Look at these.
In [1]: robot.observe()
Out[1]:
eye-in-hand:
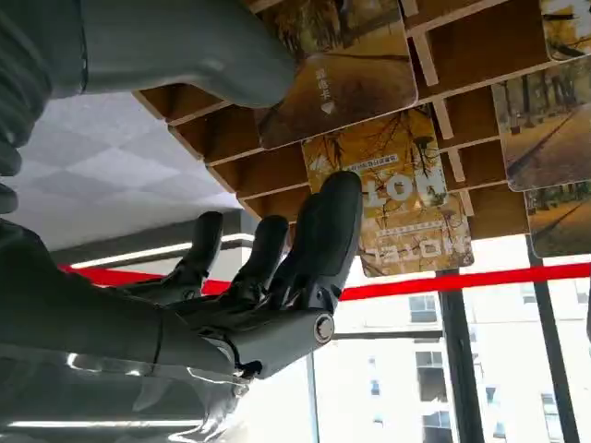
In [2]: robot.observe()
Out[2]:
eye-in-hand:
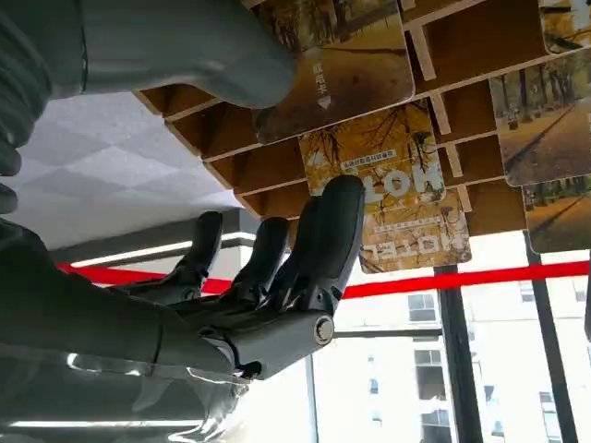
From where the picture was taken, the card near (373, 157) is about 0.159 m away.
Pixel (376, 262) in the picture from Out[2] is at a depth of 0.203 m.
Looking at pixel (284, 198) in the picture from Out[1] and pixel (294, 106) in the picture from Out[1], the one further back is pixel (284, 198) in the picture from Out[1].
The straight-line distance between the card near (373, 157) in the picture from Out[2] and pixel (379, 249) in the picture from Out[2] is 0.058 m.
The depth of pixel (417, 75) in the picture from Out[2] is 0.133 m.
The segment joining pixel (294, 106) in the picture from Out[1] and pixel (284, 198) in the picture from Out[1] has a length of 0.076 m.
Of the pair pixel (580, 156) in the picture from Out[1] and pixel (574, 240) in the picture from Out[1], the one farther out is pixel (574, 240) in the picture from Out[1].
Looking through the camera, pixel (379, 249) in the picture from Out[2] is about 0.201 m away.
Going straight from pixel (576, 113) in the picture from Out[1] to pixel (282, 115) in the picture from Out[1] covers 0.093 m.
